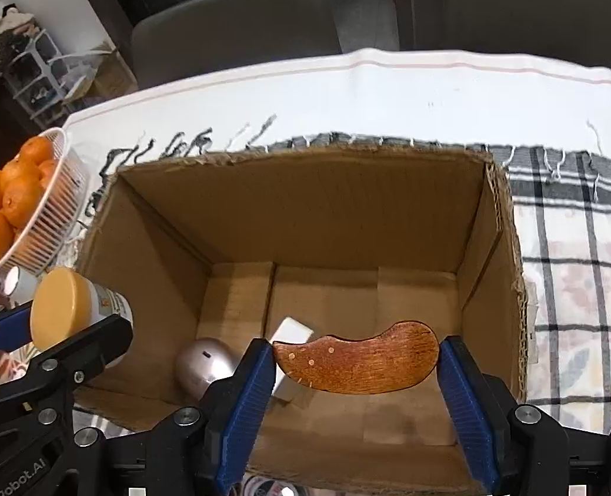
Range to the spot at pixel x=379, y=327? 26.3 cm
How far into the scene is the spot at pixel x=511, y=311, counting from the camera? 12.2 cm
depth of the spot at pixel x=493, y=36 40.7 cm
Which has the larger depth value, the spot at pixel x=307, y=333 or the spot at pixel x=325, y=303? the spot at pixel x=325, y=303
What is the depth value of the spot at pixel x=571, y=198? 27.7 cm
For this image, determine the depth of the spot at pixel x=348, y=369. 11.2 cm
how far is the spot at pixel x=325, y=303 from the spot at pixel x=348, y=369 in real life 17.7 cm
